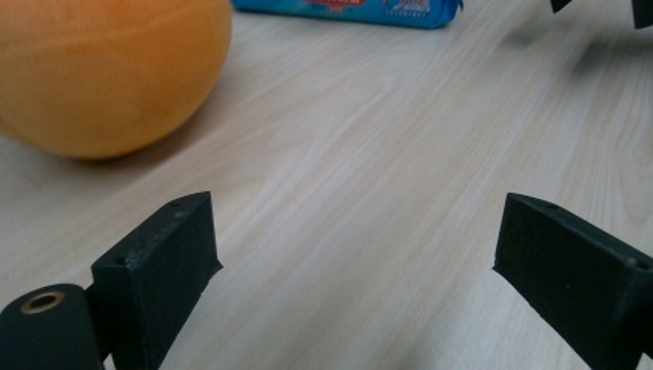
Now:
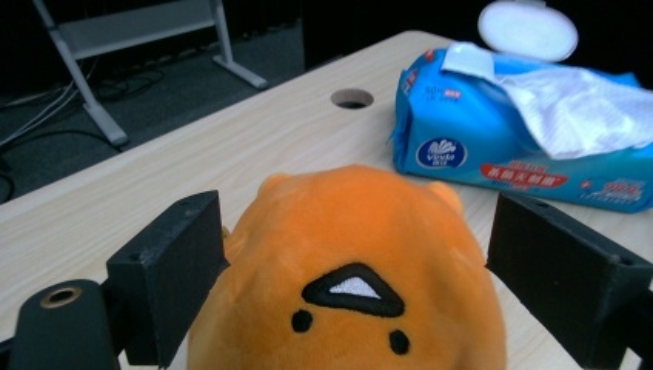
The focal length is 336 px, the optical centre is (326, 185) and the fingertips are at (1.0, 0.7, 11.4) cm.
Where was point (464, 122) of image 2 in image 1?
out of view
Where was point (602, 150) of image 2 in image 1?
out of view
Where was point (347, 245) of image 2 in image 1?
out of view
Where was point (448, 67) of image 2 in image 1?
out of view
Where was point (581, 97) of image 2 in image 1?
out of view
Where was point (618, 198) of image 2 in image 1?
[414, 10]
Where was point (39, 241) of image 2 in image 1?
out of view
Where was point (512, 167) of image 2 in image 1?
out of view
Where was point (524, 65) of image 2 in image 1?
out of view
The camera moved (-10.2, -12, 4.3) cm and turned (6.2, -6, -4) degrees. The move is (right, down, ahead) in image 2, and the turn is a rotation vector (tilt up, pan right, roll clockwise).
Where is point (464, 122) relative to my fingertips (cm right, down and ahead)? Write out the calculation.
Match in image 1: out of view, so can't triangulate
Estimated depth ≈ 24.2 cm
Right of the camera = (x - centre x) * depth / focal length = (464 - 326) * 24.2 / 336 = 9.9 cm
Down from the camera = (y - centre y) * depth / focal length = (122 - 185) * 24.2 / 336 = -4.5 cm
From the fingertips = (right, down, depth) - fingertips = (9.9, -4.5, 24.2) - (1.0, 0.7, 11.4) = (8.9, -5.2, 12.8) cm
Is that point where the fingertips would close? no
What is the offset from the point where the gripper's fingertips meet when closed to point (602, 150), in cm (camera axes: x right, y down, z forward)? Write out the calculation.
Match in image 1: out of view, so can't triangulate
Estimated depth ≈ 20.9 cm
Right of the camera ≈ 17.4 cm
Down from the camera ≈ -2.2 cm
From the fingertips = (right, down, depth) - fingertips = (17.4, -2.2, 20.9) - (1.0, 0.7, 11.4) = (16.4, -2.9, 9.5) cm
Is that point where the fingertips would close? no
